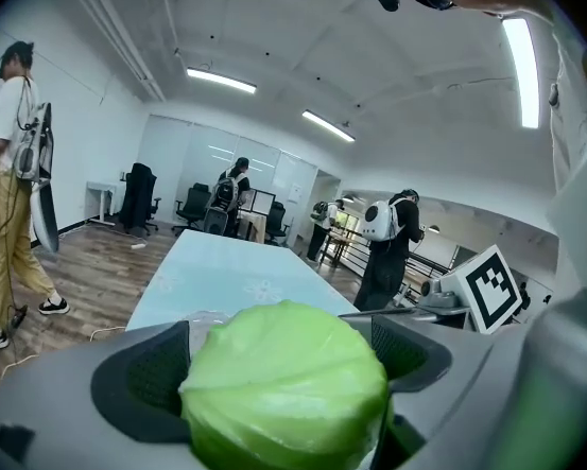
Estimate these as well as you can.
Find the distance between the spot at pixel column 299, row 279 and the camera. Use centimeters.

~78.5 centimeters

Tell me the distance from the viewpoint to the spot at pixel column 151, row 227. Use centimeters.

~248.0 centimeters

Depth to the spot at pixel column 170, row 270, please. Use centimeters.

~47.8 centimeters

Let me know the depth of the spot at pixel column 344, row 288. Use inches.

~117.1 inches

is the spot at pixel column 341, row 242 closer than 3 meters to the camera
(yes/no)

no

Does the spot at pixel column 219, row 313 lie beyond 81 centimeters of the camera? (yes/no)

no

